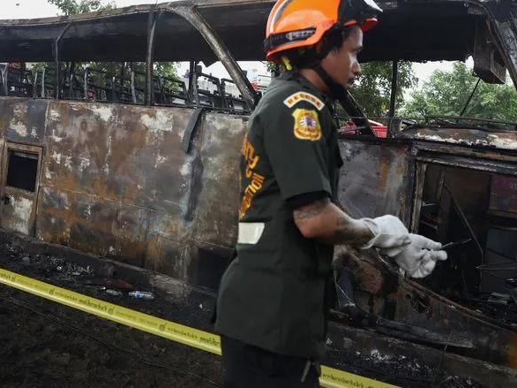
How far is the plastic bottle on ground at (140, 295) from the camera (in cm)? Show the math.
Edges: (128, 293), (155, 296)
Physical size ≈ 30.0 cm
Size in pixels = √((155 − 128)² + (296 − 293)²) = 27 px
Focal length ≈ 470 px
Distance from the camera = focal length × physical size / size in pixels = 470 × 30.0 / 27 = 522.2 cm
